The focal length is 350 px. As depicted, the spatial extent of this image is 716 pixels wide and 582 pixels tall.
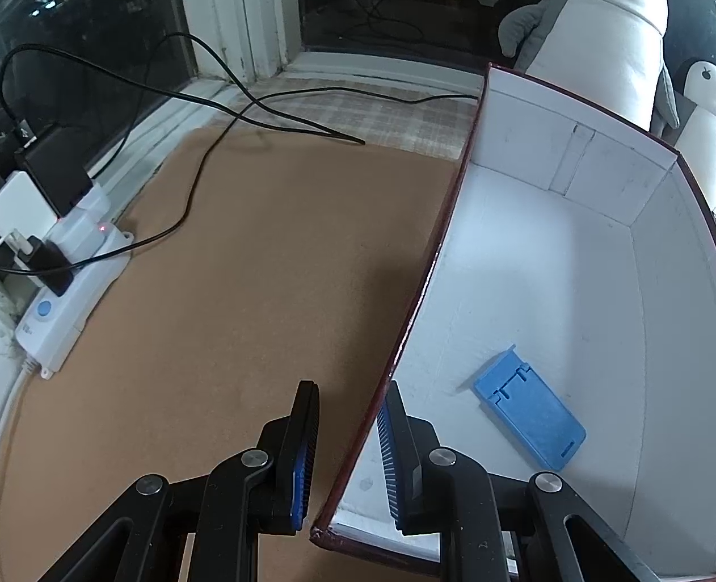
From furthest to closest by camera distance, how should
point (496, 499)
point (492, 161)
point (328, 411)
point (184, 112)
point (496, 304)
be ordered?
point (184, 112) > point (492, 161) > point (496, 304) > point (328, 411) > point (496, 499)

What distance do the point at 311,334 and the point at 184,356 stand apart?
0.083 meters

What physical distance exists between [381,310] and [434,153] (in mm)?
181

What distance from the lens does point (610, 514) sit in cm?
13.8

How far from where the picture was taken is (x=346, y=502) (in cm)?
15.2

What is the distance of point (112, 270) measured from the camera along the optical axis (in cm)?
22.0

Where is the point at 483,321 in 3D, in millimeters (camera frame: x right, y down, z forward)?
(80, 19, 211)

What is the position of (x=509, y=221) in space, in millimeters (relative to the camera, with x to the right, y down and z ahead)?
(123, -57, 260)

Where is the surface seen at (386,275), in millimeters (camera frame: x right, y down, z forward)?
(19, -10, 231)

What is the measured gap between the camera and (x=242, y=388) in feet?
0.615

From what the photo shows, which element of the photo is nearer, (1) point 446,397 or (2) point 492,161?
(1) point 446,397

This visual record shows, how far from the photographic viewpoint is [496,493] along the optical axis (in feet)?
0.225

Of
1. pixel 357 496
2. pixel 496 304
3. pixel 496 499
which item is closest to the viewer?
pixel 496 499

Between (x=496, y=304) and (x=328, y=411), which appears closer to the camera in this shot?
(x=328, y=411)

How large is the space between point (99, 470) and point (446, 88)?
0.523 meters

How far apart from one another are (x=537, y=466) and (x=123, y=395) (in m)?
0.256

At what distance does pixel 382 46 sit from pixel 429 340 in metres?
0.421

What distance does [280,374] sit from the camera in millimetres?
193

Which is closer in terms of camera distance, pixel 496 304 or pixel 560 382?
pixel 560 382

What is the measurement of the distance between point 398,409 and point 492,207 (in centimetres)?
22.4

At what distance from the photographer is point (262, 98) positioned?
14.90 inches

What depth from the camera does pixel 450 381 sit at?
0.621ft

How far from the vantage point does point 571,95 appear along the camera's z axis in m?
0.205
